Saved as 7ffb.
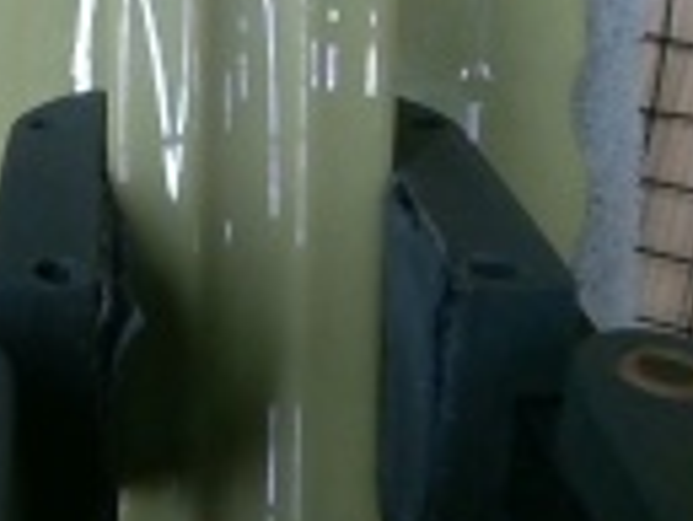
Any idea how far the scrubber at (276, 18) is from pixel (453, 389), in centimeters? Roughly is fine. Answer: 3cm.
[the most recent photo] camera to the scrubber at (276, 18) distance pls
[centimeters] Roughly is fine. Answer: 8cm.
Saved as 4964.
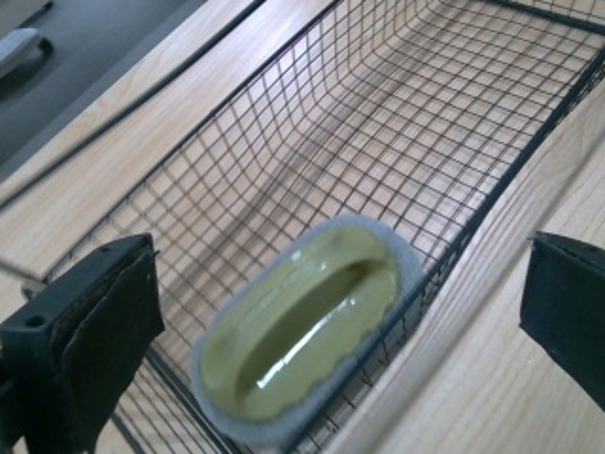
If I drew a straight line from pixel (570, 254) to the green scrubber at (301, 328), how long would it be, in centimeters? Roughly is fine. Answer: 13cm.
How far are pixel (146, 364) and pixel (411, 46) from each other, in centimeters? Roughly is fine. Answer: 30cm.
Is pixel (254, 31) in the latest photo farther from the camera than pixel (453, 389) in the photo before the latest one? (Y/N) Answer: Y.
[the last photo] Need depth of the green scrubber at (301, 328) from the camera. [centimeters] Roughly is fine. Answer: 20cm.
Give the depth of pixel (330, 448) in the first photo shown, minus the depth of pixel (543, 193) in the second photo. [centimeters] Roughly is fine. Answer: -15cm.
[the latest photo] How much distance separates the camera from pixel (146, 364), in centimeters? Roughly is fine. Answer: 25cm.
